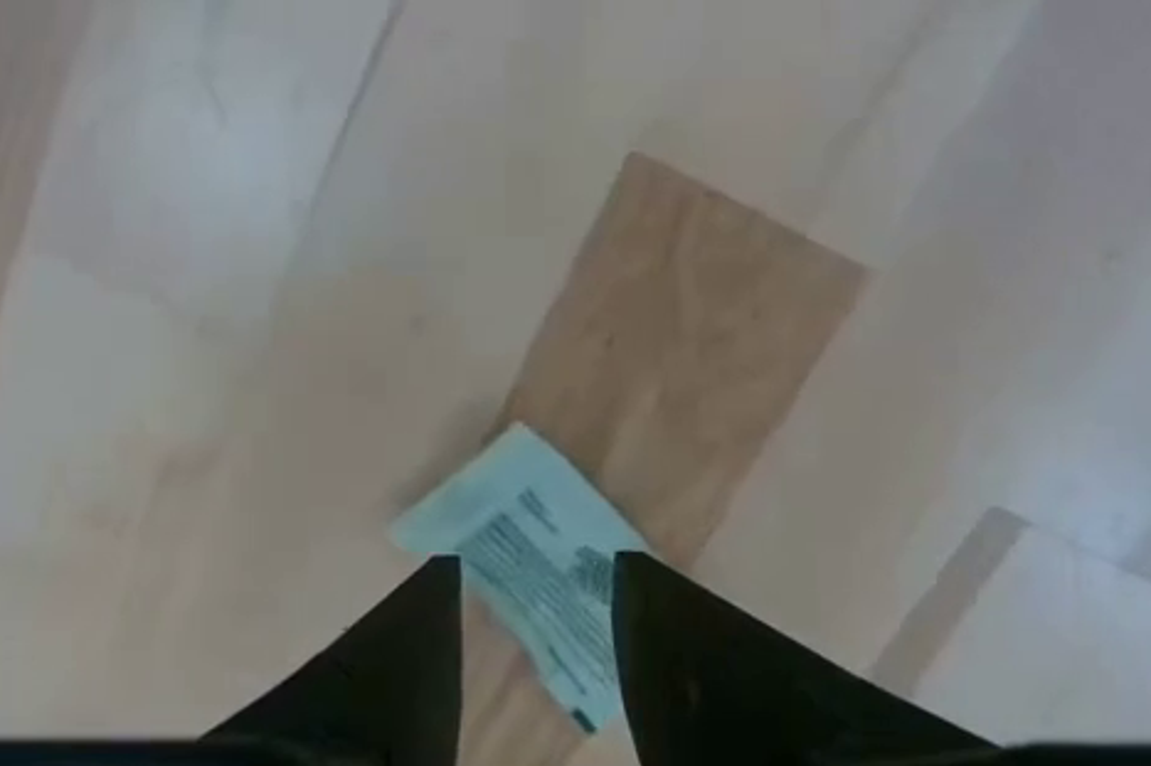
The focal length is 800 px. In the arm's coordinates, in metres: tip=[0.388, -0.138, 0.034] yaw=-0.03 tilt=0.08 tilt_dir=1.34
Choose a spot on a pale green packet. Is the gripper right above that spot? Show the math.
Pale green packet: pixel (518, 516)
Spot straight below the gripper: (523, 495)
Gap right in the picture ≈ -0.001 m
Gap up in the picture ≈ -0.004 m
Picture right, in the arm's axes = (cos(yaw), sin(yaw)) = (cos(-0.03), sin(-0.03)) = (1.000, -0.030)
Picture up, in the arm's axes = (-sin(yaw), cos(yaw)) = (0.030, 1.000)
Move = gap right × picture right + gap up × picture up = -0.001 × (1.000, -0.030) + (-0.004) × (0.030, 1.000) = (-0.001, -0.004) m
Goal = tip + move = (0.388, -0.138) + (-0.001, -0.004) = (0.387, -0.142) m
Distance to move = √((-0.001)² + (-0.004)²) = 0.004 m
Lined up (within 0.02 m)? 0.004 < 0.02, so yes
